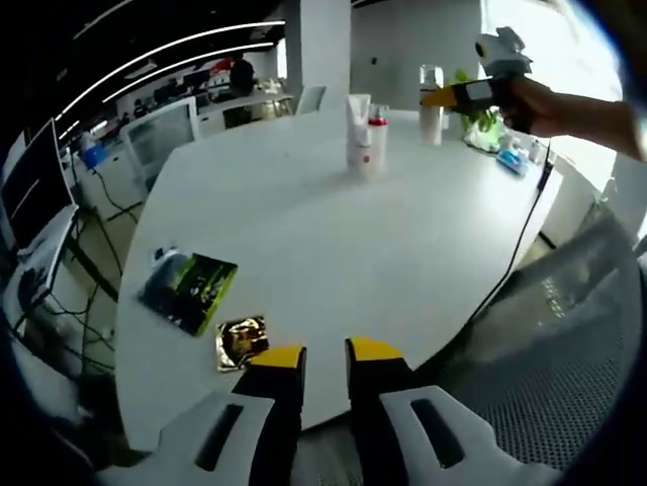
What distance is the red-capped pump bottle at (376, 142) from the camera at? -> approximately 420 millimeters
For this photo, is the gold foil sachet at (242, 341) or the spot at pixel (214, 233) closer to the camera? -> the gold foil sachet at (242, 341)
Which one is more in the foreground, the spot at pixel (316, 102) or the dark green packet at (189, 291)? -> the dark green packet at (189, 291)
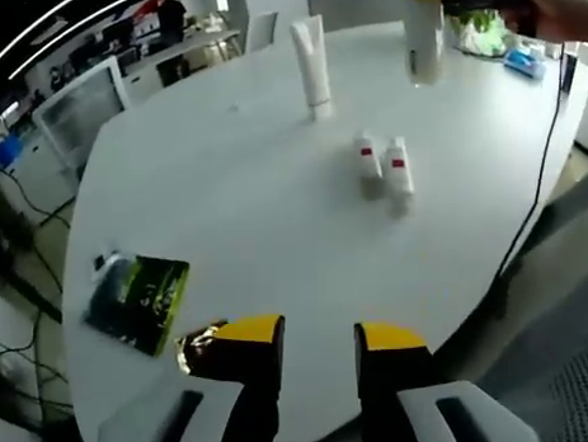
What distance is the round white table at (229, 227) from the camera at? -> approximately 321 millimeters
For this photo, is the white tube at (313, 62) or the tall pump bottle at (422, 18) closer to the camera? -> the tall pump bottle
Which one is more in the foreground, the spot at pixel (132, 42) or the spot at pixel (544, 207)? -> the spot at pixel (544, 207)
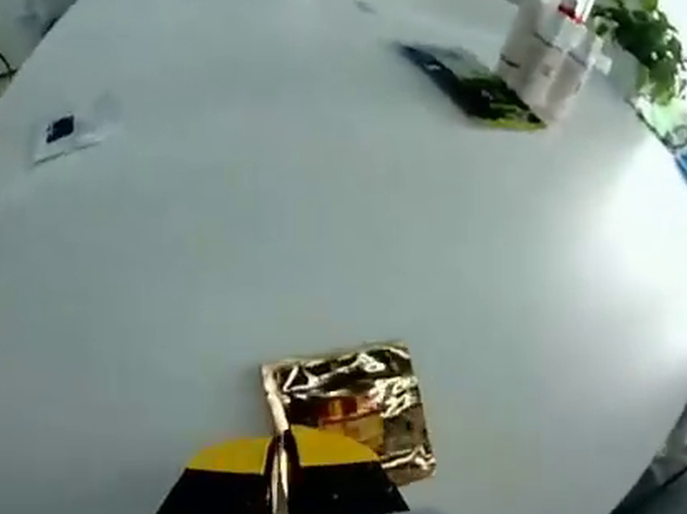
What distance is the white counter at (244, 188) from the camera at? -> approximately 178 millimeters
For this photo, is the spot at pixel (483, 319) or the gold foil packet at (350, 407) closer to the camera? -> the gold foil packet at (350, 407)
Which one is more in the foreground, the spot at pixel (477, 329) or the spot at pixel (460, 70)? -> the spot at pixel (477, 329)
